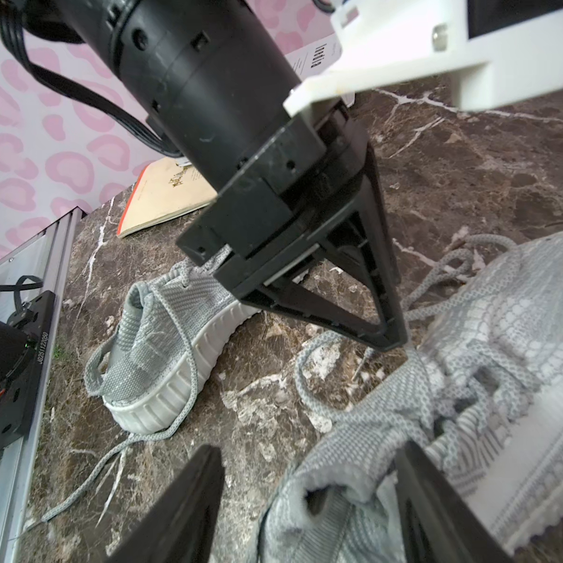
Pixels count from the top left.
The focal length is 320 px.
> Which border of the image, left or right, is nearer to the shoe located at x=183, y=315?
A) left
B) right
A)
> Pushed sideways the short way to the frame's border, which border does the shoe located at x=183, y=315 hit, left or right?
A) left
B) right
A)
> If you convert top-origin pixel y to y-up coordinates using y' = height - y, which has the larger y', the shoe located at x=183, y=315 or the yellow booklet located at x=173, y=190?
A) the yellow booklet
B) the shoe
A)
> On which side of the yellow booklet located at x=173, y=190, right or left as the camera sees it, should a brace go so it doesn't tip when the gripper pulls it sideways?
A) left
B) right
B)
